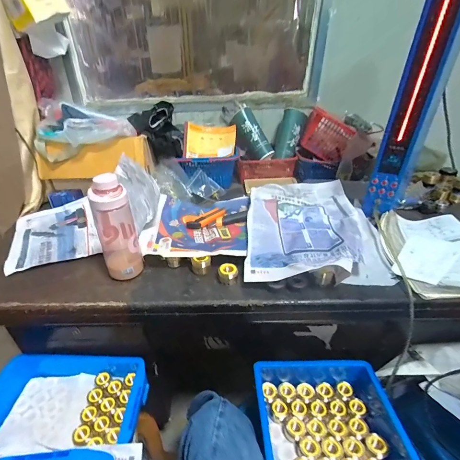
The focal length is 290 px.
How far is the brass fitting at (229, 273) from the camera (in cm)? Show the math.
Edge pixels: (228, 262), (228, 285)
Physical size ≈ 4.5 cm
Size in the image = 285 − 262 = 23 px
Distance = focal length × physical size ÷ size in the image = 290 × 4.5 ÷ 23 = 56.7 cm
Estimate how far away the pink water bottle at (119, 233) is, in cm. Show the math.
Edge pixels: (102, 173), (130, 280)
Physical size ≈ 21.8 cm
Size in the image = √((130 − 102)² + (280 − 173)²) = 111 px
Distance = focal length × physical size ÷ size in the image = 290 × 21.8 ÷ 111 = 57.0 cm
